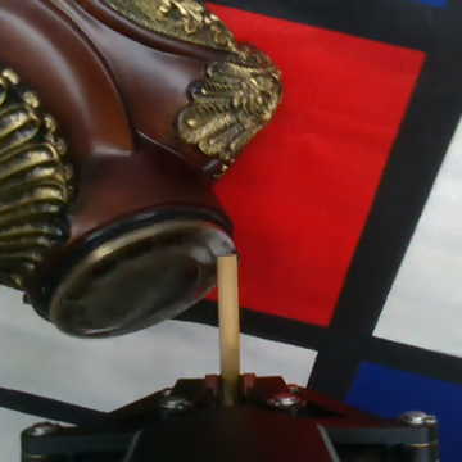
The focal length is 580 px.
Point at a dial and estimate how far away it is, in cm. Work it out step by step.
Location: (131, 272)
Opposite edges: (35, 309), (228, 237)
Size in pixels = √((228 − 35)² + (309 − 237)²) = 206 px
Real size ≈ 8.3 cm
Depth = focal length × real size / size in pixels = 580 × 8.3 / 206 = 23.4 cm
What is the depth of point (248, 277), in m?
0.339
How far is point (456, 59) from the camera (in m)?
0.264
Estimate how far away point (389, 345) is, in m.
0.350
